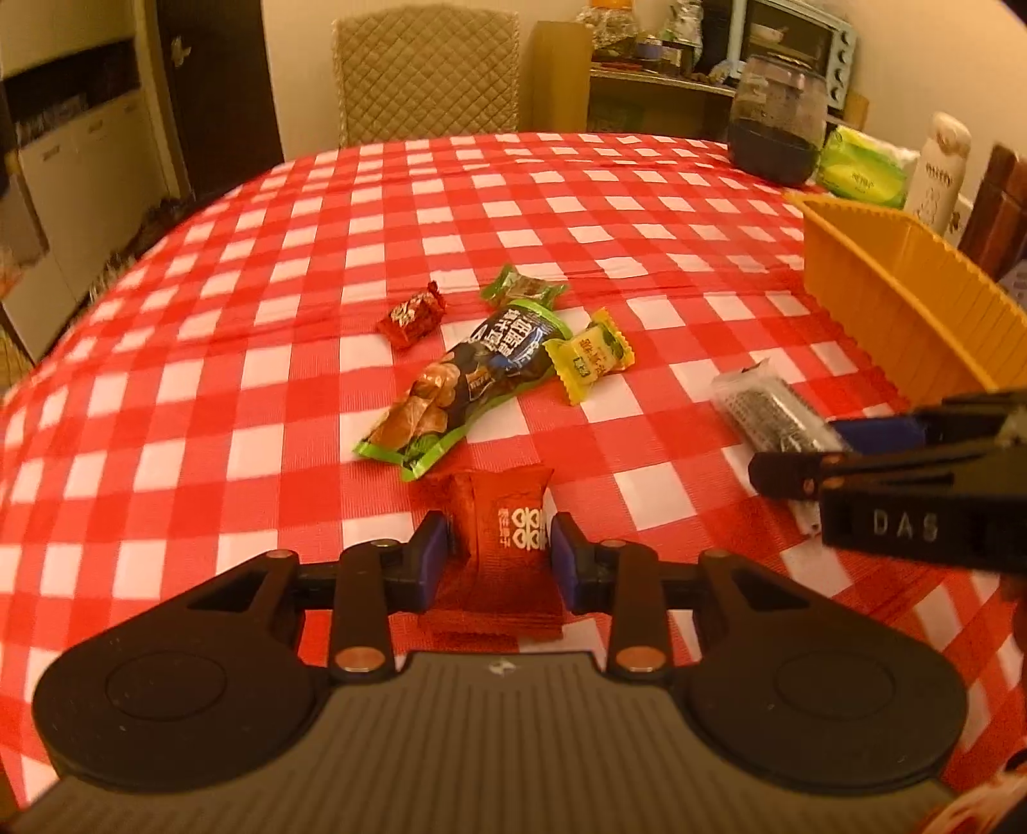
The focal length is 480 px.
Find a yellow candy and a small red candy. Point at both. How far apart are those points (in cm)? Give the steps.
Yellow candy: pixel (601, 351), depth ~ 22.0 cm
Small red candy: pixel (411, 319), depth ~ 23.6 cm
Offset in the image plane ~ 9.3 cm
Depth offset = 23.6 - 22.0 = 1.6 cm
Straight-line distance = sqrt(offset in the image plane**2 + depth offset**2) = sqrt(9.3**2 + 1.6**2) = 9.4 cm
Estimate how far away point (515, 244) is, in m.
0.317
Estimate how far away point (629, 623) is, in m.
0.070
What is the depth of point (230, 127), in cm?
216.8
